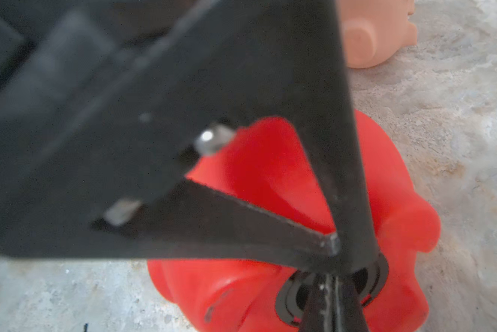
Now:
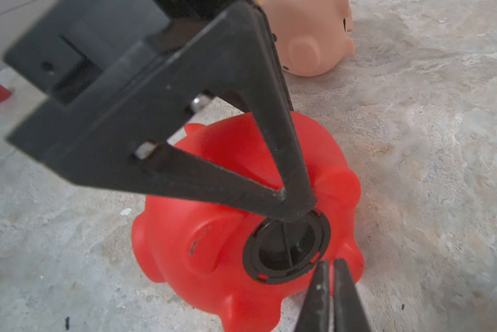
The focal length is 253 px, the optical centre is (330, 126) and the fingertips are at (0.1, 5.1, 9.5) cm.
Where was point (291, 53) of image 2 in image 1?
[342, 39]
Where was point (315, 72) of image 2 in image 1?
[368, 64]
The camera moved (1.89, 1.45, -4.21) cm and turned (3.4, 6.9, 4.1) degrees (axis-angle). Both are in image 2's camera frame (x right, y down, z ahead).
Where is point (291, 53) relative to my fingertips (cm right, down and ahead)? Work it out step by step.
Same point in image 1: (342, 39)
Lens distortion: small
With the camera's turn undone = (342, 39) rotated by (-3.4, -6.9, -4.1) degrees = (306, 56)
Parallax in x = 306 − 291 = 15 px
Pixels from centre = 306 − 330 = -24 px
Depth = (focal length × move right − pixels from centre × move ahead) ÷ parallax = (253 × 1.89 − (-24) × (-4.21)) ÷ 15 = (478.17 − 101.04) ÷ 15 = 377.13 ÷ 15 = 25.1 cm
Right of the camera ≈ -3.9 cm
Down from the camera ≈ -6.8 cm
From the fingertips = (right, down, depth) − fingertips = (-3.9, -6.8, 25.1) − (0.1, 5.1, 9.5) = (-4.0, -11.9, 15.6) cm
If I closed now, would that point be between the fingertips? no
